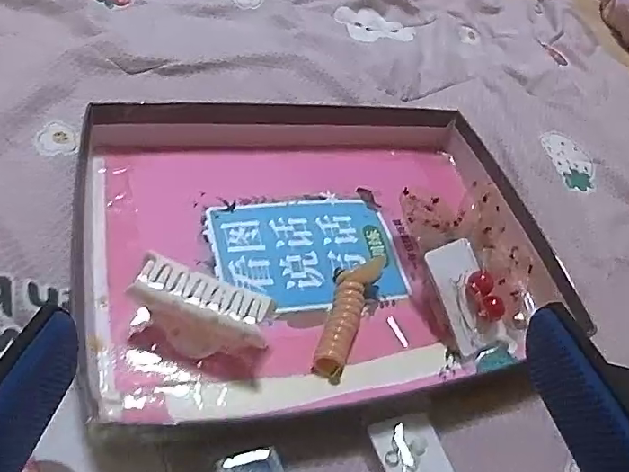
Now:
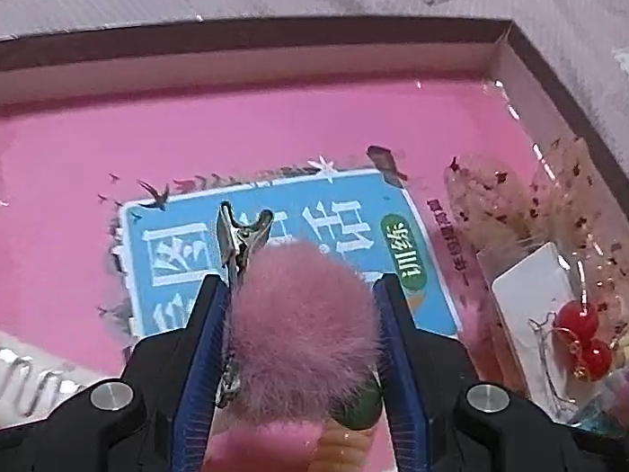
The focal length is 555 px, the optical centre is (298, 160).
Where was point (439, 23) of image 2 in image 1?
[409, 113]
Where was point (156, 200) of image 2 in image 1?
[228, 207]
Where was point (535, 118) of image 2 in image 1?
[471, 176]
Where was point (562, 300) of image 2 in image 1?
[470, 270]
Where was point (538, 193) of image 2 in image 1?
[463, 215]
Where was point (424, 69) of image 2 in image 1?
[396, 143]
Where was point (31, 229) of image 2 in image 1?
[150, 218]
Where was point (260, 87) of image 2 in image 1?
[289, 149]
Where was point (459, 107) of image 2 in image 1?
[419, 168]
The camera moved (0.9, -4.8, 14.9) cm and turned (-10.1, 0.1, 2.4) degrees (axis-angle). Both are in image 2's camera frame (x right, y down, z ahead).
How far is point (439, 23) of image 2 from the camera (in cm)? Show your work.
Match in image 1: (409, 113)
Lens distortion: too large to triangulate
Depth by eye ≈ 28.2 cm
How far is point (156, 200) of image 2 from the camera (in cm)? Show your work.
Match in image 1: (228, 207)
Lens distortion: small
Corrected for the turn = (228, 207) rotated by (10.1, -0.1, -2.4) degrees = (227, 112)
Parallax in y = 112 − 200 = -88 px
Pixels from centre = 112 − 160 = -48 px
Depth = (focal length × move down − pixels from centre × move ahead) ÷ parallax = (555 × (-4.8) − (-48) × 14.9) ÷ (-88) = (-2664 − (-715.2)) ÷ (-88) = -1948.8 ÷ (-88) = 22.1 cm
